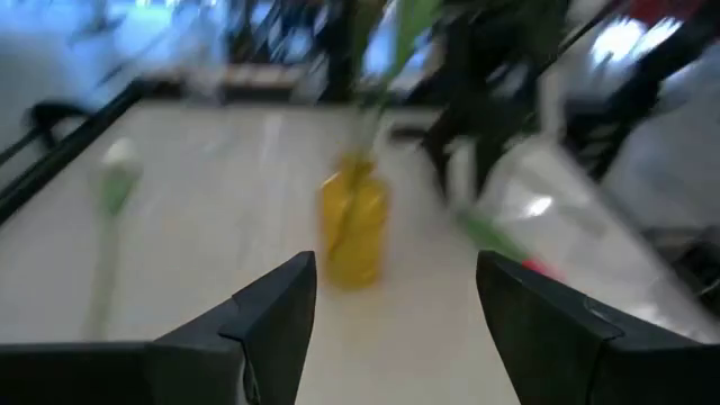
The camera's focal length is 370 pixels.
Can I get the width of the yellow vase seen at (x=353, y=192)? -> Around 2.3 inches across.
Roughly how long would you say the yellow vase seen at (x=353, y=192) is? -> close to 5.1 inches
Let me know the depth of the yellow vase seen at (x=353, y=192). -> 12.3 inches or so.
